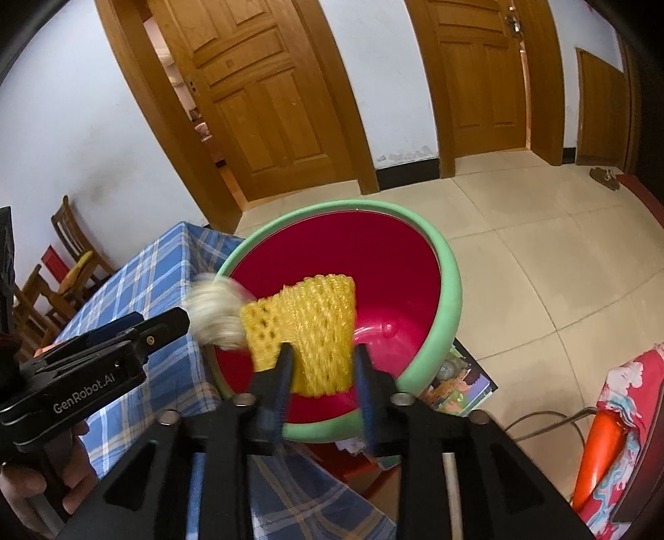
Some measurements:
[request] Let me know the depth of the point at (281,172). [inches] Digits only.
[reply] 57.9
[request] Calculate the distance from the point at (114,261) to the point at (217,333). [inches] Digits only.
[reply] 81.9
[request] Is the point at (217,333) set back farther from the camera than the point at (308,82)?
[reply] No.
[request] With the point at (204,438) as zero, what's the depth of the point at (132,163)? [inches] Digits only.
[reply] 37.7
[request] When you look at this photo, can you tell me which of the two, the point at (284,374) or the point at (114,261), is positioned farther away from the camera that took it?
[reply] point at (114,261)
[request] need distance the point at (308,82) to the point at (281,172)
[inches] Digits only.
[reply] 23.7
